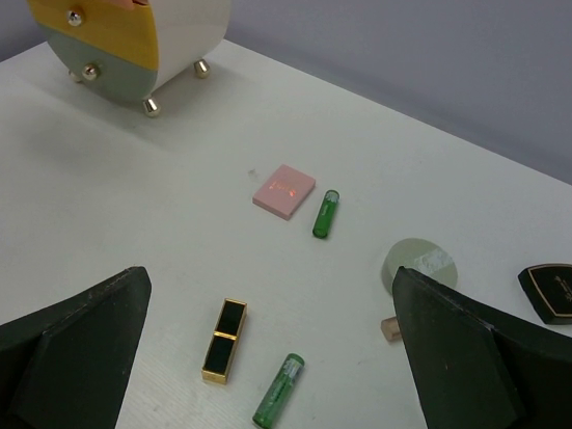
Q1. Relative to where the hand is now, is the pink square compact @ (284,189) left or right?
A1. right

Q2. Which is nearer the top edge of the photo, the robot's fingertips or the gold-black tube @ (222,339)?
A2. the robot's fingertips

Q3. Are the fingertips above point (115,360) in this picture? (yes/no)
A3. yes

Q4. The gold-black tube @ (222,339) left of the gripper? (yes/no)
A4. yes

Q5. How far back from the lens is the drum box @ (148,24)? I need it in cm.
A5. 46.6

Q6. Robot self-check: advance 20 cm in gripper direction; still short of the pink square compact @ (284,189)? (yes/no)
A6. yes

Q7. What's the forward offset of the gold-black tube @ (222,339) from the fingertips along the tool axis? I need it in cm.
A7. 8.1

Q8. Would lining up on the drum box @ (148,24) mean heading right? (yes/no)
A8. no

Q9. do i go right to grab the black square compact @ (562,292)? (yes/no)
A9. yes

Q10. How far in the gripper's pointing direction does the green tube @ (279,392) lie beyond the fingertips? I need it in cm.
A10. 3.7

